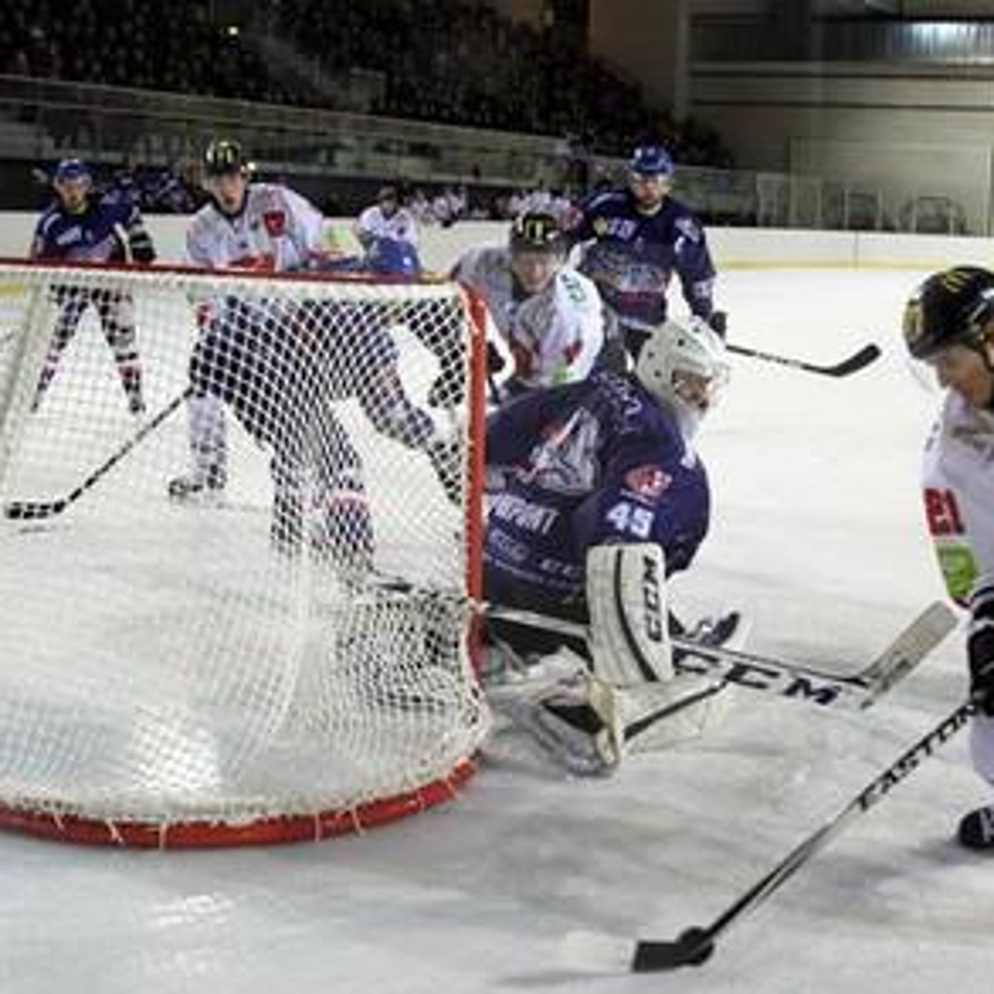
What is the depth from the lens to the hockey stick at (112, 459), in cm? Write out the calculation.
Opposite edges: (5, 516), (189, 396)
True size across the view ≈ 43.1 cm
Size in pixels = √((189 − 5)² + (516 − 396)²) = 220 px
Focal length ≈ 1650 px
Distance = focal length × true size ÷ size in pixels = 1650 × 43.1 ÷ 220 = 323.2 cm
